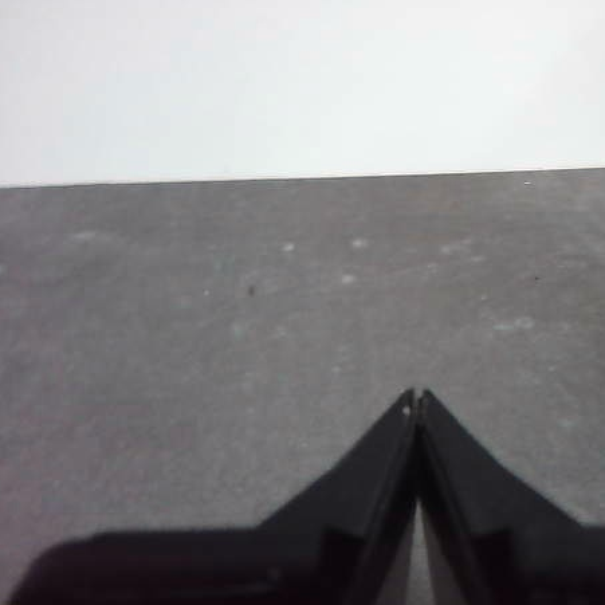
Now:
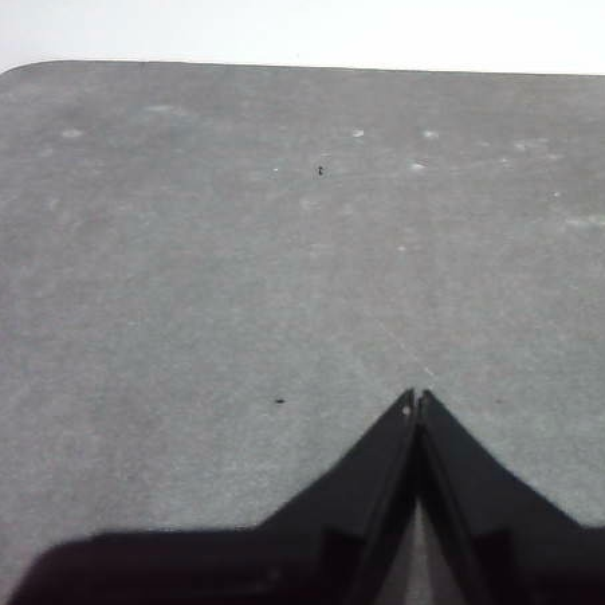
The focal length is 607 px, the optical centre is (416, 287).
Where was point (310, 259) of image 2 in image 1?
[244, 391]
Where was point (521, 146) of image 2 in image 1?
[446, 250]
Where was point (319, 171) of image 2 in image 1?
[251, 291]
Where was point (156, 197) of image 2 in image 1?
[81, 335]
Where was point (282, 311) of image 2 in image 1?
[216, 454]
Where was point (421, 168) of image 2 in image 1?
[353, 280]
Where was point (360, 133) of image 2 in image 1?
[290, 247]
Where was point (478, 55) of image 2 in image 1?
[400, 160]
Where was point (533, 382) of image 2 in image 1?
hidden
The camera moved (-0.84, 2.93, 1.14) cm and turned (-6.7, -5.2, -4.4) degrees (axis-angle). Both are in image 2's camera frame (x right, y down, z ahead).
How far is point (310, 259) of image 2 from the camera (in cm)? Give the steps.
Same point in image 1: (244, 391)
Lens distortion: small
Corrected for the turn = (244, 391) rotated by (6.7, 5.2, 4.4) degrees = (299, 307)
Disparity in y = 307 − 259 = 48 px
Pixels from centre = 307 − 287 = 20 px
Depth = (focal length × move down − pixels from centre × move ahead) / disparity = (607 × 2.93 − 20 × 1.14) / 48 = (1778.51 − 22.8) / 48 = 1755.71 / 48 = 36.6 cm
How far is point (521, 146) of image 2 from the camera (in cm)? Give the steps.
Same point in image 1: (446, 250)
Lens distortion: small
Corrected for the turn = (446, 250) rotated by (6.7, 5.2, 4.4) degrees = (508, 182)
Disparity in y = 182 − 146 = 36 px
Pixels from centre = 182 − 287 = -105 px
Depth = (focal length × move down − pixels from centre × move ahead) / disparity = (607 × 2.93 − (-105) × 1.14) / 36 = (1778.51 − (-119.7)) / 36 = 1898.21 / 36 = 52.7 cm
